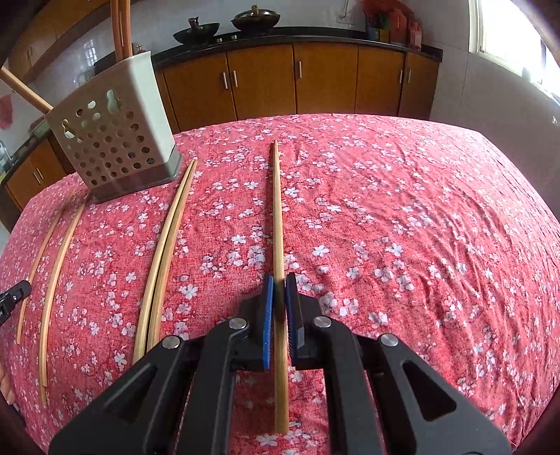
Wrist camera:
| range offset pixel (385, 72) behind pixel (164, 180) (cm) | 83.0 |
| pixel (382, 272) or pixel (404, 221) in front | pixel (382, 272) |
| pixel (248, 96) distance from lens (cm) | 110.7 |
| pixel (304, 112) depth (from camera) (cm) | 125.2 |
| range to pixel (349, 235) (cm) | 15.0 |
